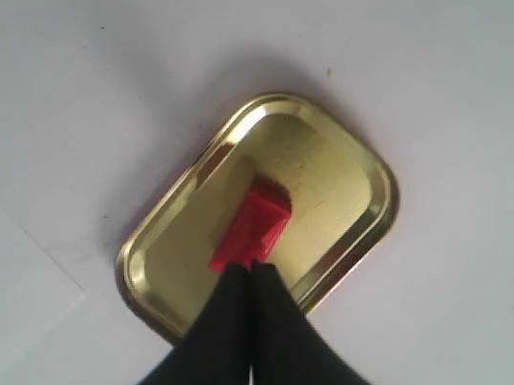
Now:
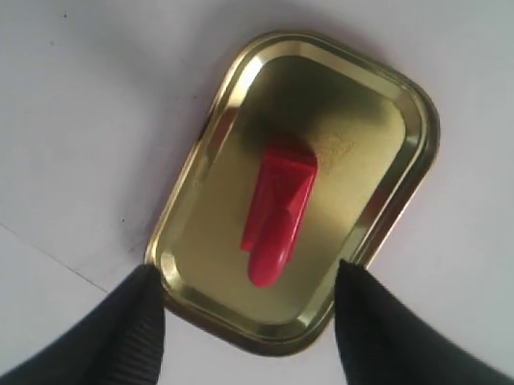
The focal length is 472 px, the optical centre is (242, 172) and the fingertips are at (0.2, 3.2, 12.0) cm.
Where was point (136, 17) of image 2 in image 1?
[165, 47]
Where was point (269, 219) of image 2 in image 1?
[242, 246]
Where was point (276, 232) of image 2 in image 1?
[247, 259]
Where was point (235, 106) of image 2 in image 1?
[232, 143]
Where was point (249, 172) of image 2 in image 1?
[231, 202]
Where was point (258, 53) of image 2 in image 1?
[263, 105]
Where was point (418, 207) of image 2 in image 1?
[366, 267]
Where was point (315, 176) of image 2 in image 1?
[288, 220]
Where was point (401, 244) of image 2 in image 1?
[346, 296]
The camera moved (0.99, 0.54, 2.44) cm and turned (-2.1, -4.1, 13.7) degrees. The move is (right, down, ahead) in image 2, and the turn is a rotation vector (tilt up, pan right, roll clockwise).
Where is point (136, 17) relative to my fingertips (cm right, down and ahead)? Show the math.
In image 1: (165, 47)
Lens distortion: small
Corrected for the turn = (165, 47) rotated by (2.1, 4.1, -13.7) degrees = (169, 48)
Disparity in x = 169 - 136 = 33 px
Pixels from centre = 169 - 242 = -73 px
Depth = (focal length × move right - pixels from centre × move ahead) / disparity = (472 × 0.99 - (-73) × 2.44) / 33 = (467.28 - (-178.12)) / 33 = 645.4 / 33 = 19.6 cm
Right of the camera = (x - centre x) × depth / focal length = (136 - 242) × 19.6 / 472 = -4.4 cm
Down from the camera = (y - centre y) × depth / focal length = (17 - 172) × 19.6 / 472 = -6.4 cm
Offset = (right, down, depth) - fingertips = (-4.4, -6.4, 19.6) - (0.2, 3.2, 12.0) = (-4.6, -9.6, 7.6) cm
Between the fingers? no
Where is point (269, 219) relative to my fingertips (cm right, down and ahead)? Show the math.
In image 1: (242, 246)
Lens distortion: small
Corrected for the turn = (242, 246) rotated by (2.1, 4.1, -13.7) degrees = (291, 223)
Disparity in x = 291 - 269 = 22 px
Pixels from centre = 291 - 242 = 49 px
Depth = (focal length × move right - pixels from centre × move ahead) / disparity = (472 × 0.99 - 49 × 2.44) / 22 = (467.28 - 119.56) / 22 = 347.72 / 22 = 15.8 cm
Right of the camera = (x - centre x) × depth / focal length = (269 - 242) × 15.8 / 472 = 0.9 cm
Down from the camera = (y - centre y) × depth / focal length = (219 - 172) × 15.8 / 472 = 1.6 cm
Offset = (right, down, depth) - fingertips = (0.9, 1.6, 15.8) - (0.2, 3.2, 12.0) = (0.7, -1.6, 3.8) cm
Between the fingers? no
